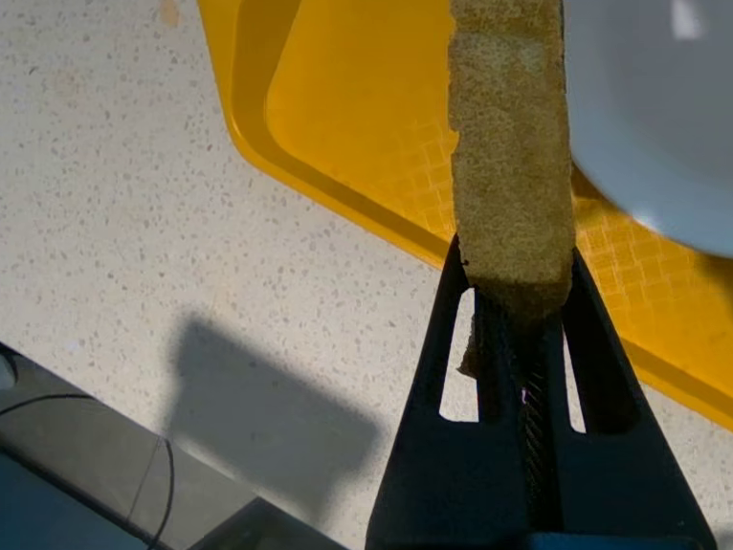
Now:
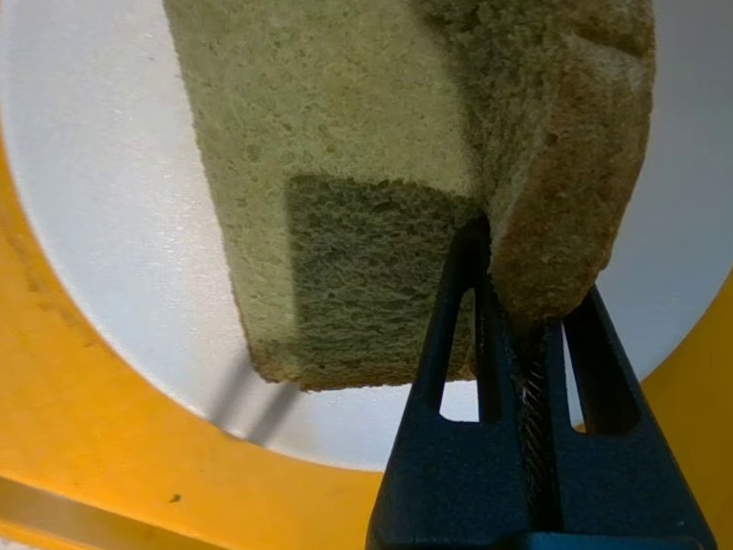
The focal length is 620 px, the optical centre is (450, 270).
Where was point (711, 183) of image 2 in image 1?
out of view
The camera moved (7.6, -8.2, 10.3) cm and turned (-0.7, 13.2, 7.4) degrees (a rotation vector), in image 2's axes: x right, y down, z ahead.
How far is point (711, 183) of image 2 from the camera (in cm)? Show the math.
Match in image 1: out of view, so can't triangulate
Depth ~ 17.3 cm
